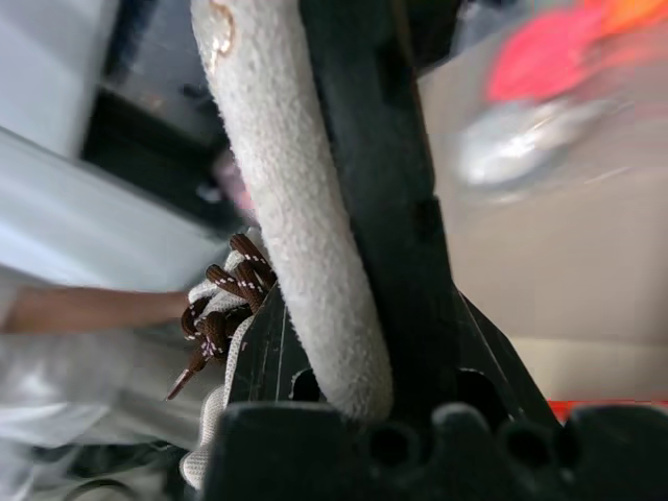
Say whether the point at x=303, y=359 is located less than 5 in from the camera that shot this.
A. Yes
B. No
A.
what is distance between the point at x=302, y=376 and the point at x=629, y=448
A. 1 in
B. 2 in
B.
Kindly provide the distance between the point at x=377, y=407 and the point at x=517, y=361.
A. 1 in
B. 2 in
A.
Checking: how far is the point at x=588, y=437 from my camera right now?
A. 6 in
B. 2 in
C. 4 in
B.
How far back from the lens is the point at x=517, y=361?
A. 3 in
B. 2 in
A.
